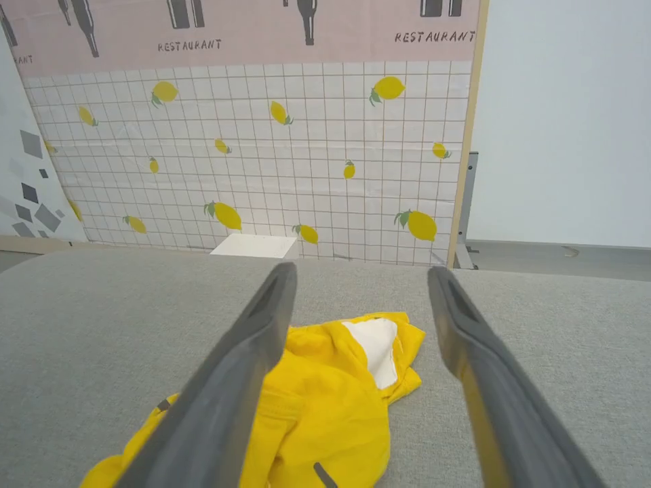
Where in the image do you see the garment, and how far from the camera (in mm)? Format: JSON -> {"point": [329, 400], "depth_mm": 204}
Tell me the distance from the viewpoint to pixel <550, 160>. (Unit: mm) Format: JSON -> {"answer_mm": 934}
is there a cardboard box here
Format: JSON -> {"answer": false}
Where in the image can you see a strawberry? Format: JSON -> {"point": null}
